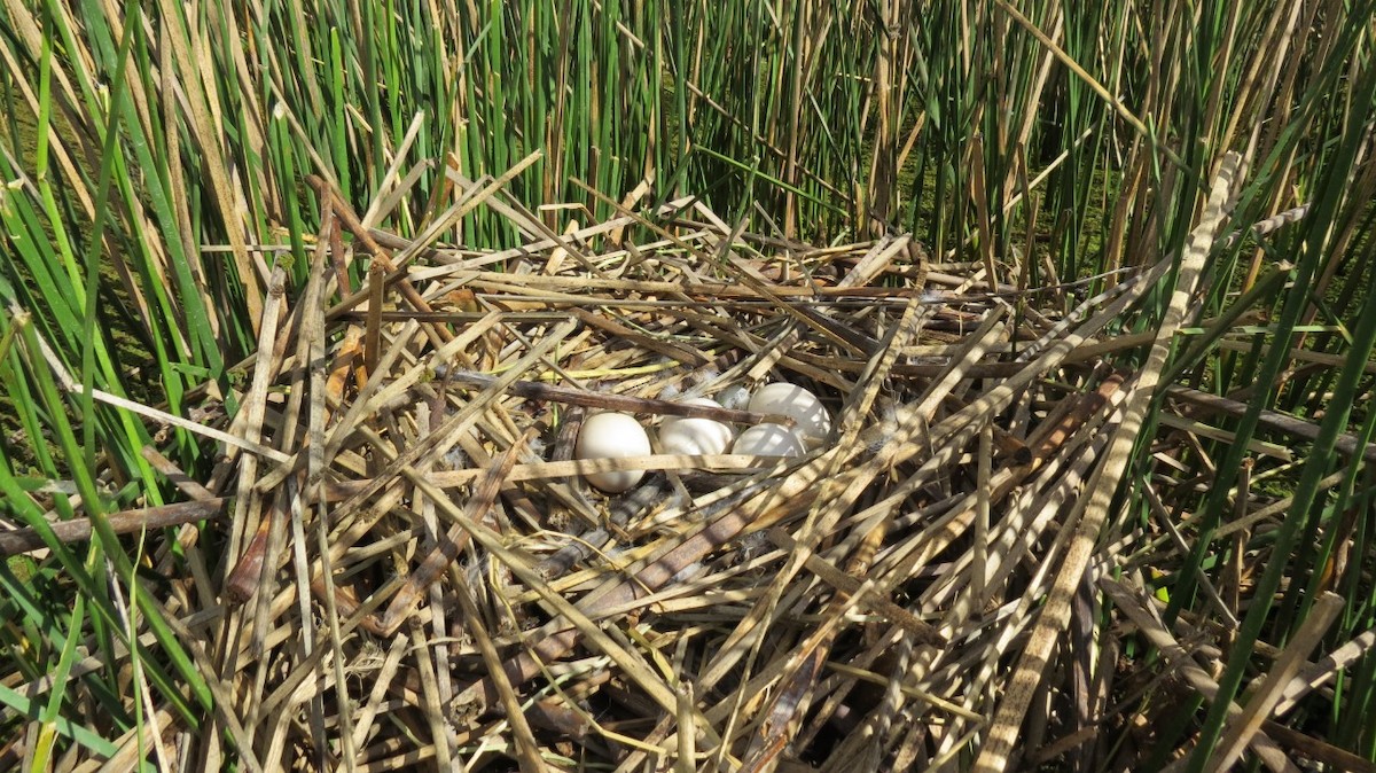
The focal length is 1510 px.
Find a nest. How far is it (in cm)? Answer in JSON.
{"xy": [703, 545], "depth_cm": 141.3}
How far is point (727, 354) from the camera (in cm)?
173.2
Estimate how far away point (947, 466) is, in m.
1.502
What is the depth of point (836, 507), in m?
1.391
